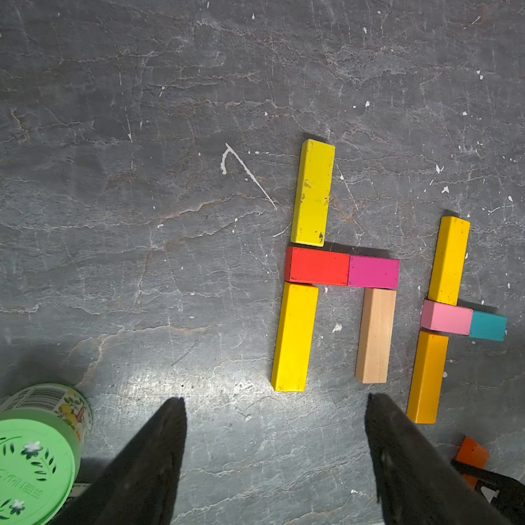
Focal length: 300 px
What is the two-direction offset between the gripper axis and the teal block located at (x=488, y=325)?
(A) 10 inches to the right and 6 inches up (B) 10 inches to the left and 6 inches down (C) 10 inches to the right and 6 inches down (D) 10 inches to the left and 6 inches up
C
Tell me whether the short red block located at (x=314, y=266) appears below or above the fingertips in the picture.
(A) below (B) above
B
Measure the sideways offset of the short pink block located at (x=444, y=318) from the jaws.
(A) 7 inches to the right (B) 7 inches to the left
A
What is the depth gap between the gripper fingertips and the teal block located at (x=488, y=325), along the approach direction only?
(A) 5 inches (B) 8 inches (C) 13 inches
B
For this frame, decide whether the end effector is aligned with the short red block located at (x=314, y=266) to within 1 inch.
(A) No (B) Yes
A
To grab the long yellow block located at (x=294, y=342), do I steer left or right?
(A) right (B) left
A
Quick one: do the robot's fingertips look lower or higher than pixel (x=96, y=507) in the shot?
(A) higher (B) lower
A
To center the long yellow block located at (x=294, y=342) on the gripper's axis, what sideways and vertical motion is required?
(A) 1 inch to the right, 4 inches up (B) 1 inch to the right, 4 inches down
B
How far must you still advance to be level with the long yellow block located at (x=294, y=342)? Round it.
6 inches.
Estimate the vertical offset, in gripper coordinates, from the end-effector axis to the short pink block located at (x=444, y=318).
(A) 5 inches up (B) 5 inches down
B
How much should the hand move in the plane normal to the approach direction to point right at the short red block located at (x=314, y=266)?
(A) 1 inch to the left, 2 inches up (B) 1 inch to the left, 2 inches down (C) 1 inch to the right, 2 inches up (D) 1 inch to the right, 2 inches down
D
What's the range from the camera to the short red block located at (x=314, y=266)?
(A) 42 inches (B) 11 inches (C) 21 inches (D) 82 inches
B
